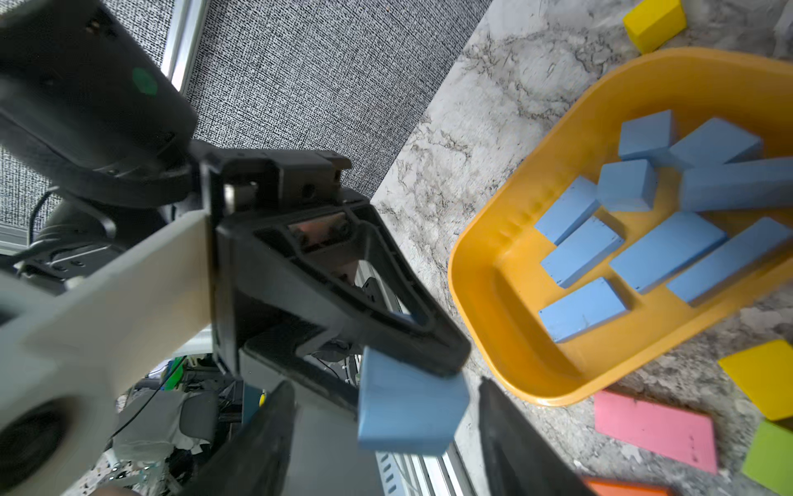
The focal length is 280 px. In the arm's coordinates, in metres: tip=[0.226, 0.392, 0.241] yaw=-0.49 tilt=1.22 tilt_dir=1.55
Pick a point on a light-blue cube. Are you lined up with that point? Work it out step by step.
Light-blue cube: pixel (407, 408)
Where the gripper would land if lowered vertically: (388, 398)
Error right in the picture ≈ 0.010 m
Error up in the picture ≈ -0.002 m
Picture right, in the arm's axes = (cos(yaw), sin(yaw)) = (cos(-0.49), sin(-0.49)) = (0.882, -0.471)
Picture up, in the arm's axes = (-sin(yaw), cos(yaw)) = (0.471, 0.882)
Move = error right × picture right + error up × picture up = 0.010 × (0.882, -0.471) + (-0.002) × (0.471, 0.882) = (0.008, -0.006) m
New position = tip + move = (0.226, 0.392) + (0.008, -0.006) = (0.234, 0.386) m
Distance to move = √(0.008² + (-0.006)²) = 0.010 m
Lined up (within 0.02 m)? 0.010 < 0.02, so yes
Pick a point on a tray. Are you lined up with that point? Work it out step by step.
Tray: pixel (485, 309)
Where the gripper would land if lowered vertically: (388, 398)
Error right in the picture ≈ -0.073 m (as if seen from straight overhead; perspective puts the point's pixel right of the landing spot)
Error up in the picture ≈ 0.086 m
Picture right, in the arm's axes = (cos(yaw), sin(yaw)) = (cos(-0.49), sin(-0.49)) = (0.882, -0.471)
Picture up, in the arm's axes = (-sin(yaw), cos(yaw)) = (0.471, 0.882)
Move = error right × picture right + error up × picture up = -0.073 × (0.882, -0.471) + 0.086 × (0.471, 0.882) = (-0.024, 0.110) m
New position = tip + move = (0.226, 0.392) + (-0.024, 0.110) = (0.202, 0.502) m
Distance to move = √((-0.024)² + 0.110²) = 0.113 m
Lined up (within 0.02 m)? 0.113 ≥ 0.02, so no
